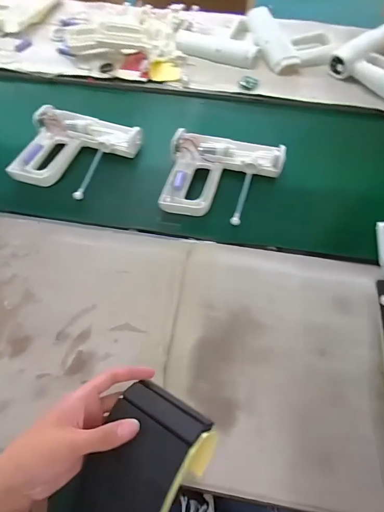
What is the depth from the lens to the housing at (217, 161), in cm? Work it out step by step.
Opposite edges: (170, 144), (283, 166)
Real size across the line of sight ≈ 22.0 cm
Apparent size = √((283 - 170)² + (166 - 144)²) = 115 px
Focal length ≈ 320 px
Depth = focal length × real size / apparent size = 320 × 22.0 / 115 = 61.2 cm
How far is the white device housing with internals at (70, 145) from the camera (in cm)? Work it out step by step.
Opposite edges: (32, 115), (139, 150)
Real size across the line of sight ≈ 22.4 cm
Apparent size = √((139 - 32)² + (150 - 115)²) = 113 px
Depth = focal length × real size / apparent size = 320 × 22.4 / 113 = 63.4 cm
